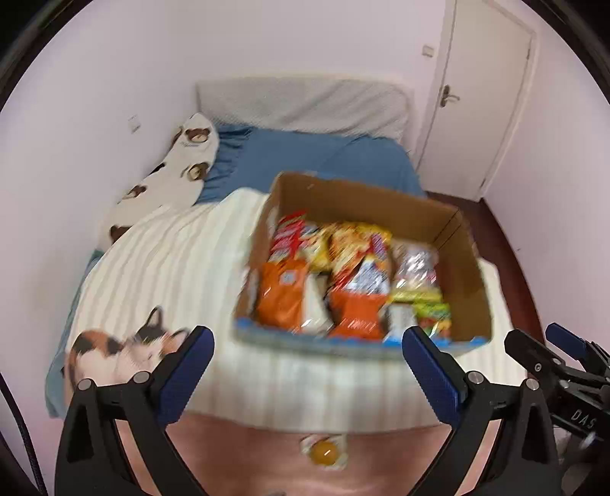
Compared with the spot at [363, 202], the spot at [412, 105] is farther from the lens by 89.2 cm.
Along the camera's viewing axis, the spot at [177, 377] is 6.9 cm out.
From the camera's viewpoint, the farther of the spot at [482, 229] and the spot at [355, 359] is the spot at [482, 229].
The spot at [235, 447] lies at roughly 23.3 cm from the camera.
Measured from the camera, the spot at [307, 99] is 130.4 cm away.
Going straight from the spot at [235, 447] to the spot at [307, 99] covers 170.9 cm.
